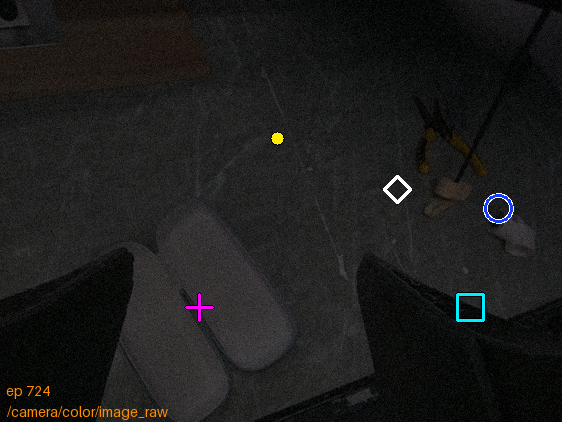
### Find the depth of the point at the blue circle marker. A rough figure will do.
~58 centimetres

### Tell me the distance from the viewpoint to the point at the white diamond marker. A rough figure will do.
~53 centimetres

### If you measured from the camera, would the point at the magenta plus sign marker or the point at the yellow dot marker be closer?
the point at the magenta plus sign marker

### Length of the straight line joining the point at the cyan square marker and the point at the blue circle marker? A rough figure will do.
~55 centimetres

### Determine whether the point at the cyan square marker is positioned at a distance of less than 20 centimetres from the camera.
yes

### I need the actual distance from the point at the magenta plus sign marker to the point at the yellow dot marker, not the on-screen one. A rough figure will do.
~25 centimetres

